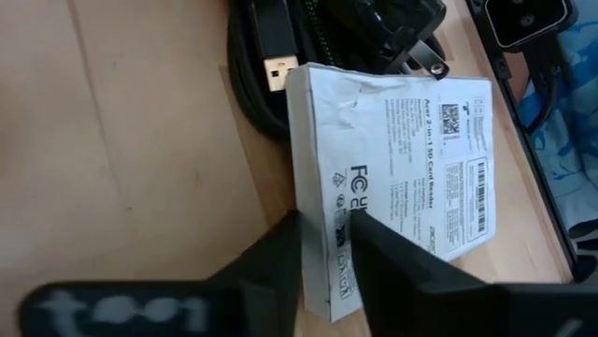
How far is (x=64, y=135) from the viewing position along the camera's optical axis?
0.087m

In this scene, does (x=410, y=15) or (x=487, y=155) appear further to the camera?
(x=487, y=155)

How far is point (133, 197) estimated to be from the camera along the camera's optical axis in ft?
0.304

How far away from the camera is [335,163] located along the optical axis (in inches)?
3.60

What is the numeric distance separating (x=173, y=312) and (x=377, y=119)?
8.5 centimetres

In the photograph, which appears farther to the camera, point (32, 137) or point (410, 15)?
point (410, 15)

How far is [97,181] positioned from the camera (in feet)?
0.290

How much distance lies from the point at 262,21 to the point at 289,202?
6.8cm

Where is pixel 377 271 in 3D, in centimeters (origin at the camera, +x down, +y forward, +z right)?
(2.6, 7.8, 2.0)

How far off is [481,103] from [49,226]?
0.178 m

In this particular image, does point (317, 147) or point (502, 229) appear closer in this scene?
point (317, 147)

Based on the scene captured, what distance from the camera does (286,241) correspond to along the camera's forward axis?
0.079 metres

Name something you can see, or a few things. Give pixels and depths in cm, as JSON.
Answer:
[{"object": "white printed box", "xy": [402, 149], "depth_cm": 11.1}]

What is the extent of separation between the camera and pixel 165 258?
9.4 centimetres

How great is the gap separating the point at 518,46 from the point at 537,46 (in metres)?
0.013

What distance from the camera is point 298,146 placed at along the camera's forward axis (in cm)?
9.2

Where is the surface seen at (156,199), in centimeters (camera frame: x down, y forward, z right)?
(0.9, 9.6, -4.6)

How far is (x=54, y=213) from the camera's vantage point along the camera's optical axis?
82 mm
